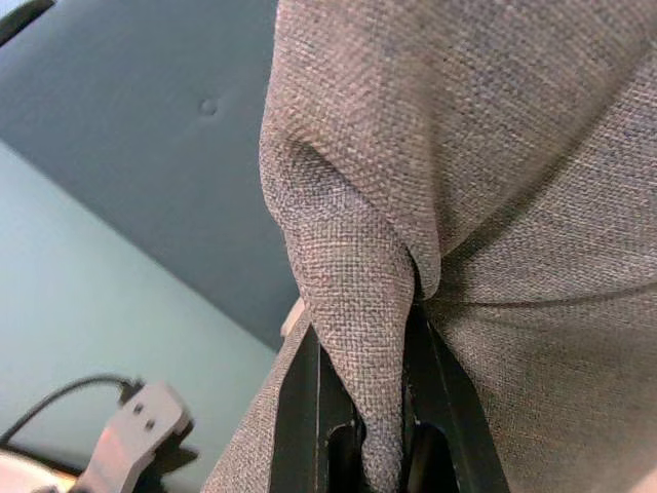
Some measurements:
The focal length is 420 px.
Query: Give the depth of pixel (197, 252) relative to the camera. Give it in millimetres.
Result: 629 millimetres
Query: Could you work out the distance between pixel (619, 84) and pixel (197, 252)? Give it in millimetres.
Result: 617 millimetres
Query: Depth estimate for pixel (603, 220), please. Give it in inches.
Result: 2.9 inches
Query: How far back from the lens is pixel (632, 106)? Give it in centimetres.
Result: 6.4 centimetres
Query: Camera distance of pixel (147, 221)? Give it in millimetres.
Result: 588 millimetres
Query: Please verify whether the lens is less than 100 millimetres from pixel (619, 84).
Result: yes
